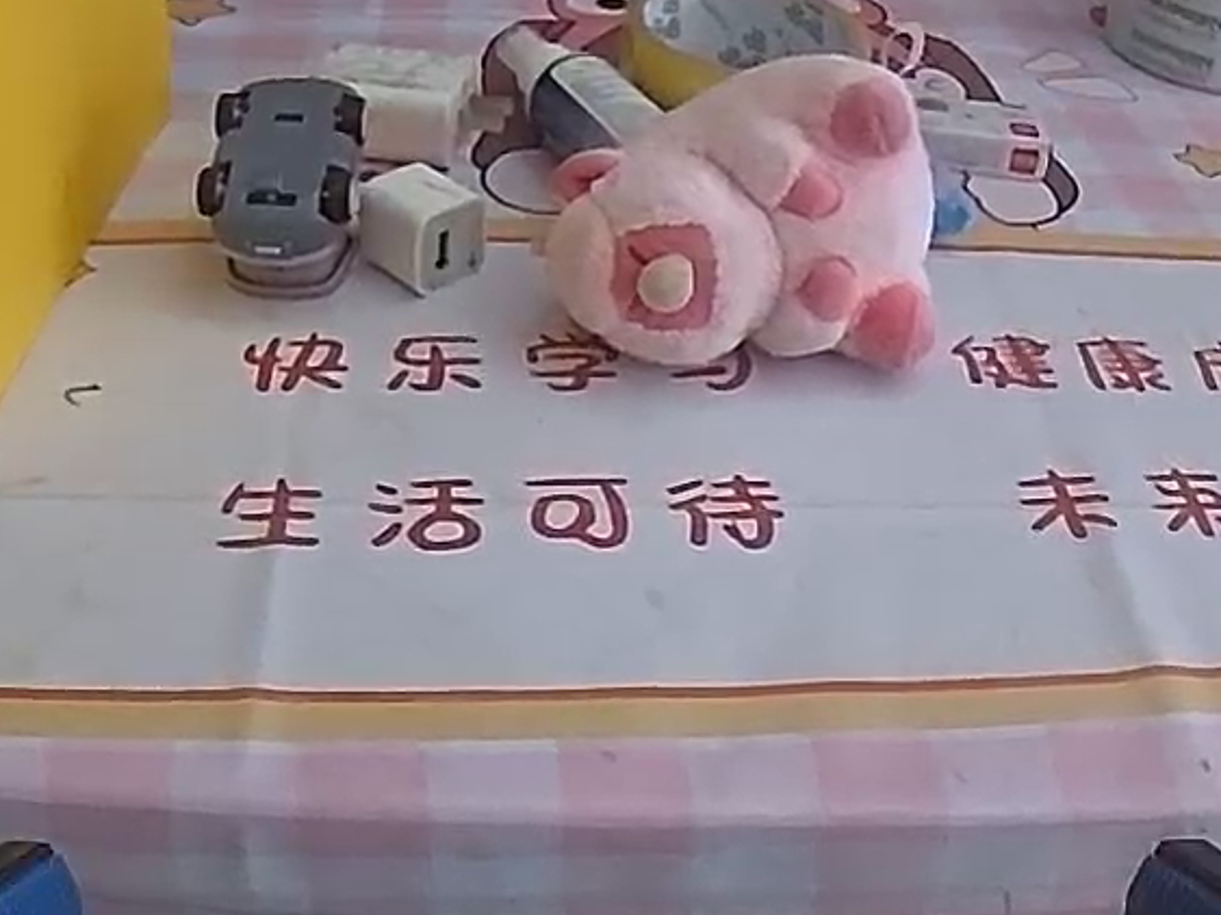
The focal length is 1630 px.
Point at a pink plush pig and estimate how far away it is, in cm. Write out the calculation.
Location: (747, 246)
Edge pixels: (560, 212), (931, 212)
Span in the image = 931 - 560 = 371 px
Physical span ~ 9.9 cm
Depth = focal length * physical span / span in the image = 1630 * 9.9 / 371 = 43.5 cm
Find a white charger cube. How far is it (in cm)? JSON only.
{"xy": [426, 228], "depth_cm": 44.7}
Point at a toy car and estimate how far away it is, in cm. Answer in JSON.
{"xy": [285, 181], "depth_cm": 43.7}
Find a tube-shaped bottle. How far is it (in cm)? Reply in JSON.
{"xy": [577, 98], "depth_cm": 50.5}
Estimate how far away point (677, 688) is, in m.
0.344
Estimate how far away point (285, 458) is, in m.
0.399
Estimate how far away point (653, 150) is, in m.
0.420
